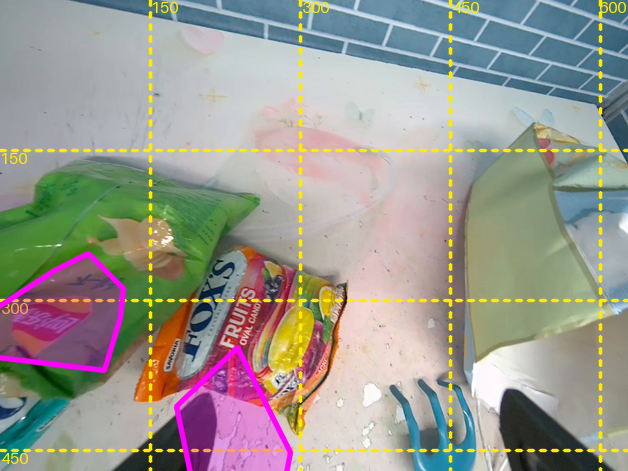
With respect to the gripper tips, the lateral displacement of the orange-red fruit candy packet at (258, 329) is 7.4 cm left.
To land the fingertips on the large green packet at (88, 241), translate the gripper 15.8 cm left, 0.8 cm up and 9.4 cm forward.
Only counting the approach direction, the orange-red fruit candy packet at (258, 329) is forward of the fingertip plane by 11.2 cm.
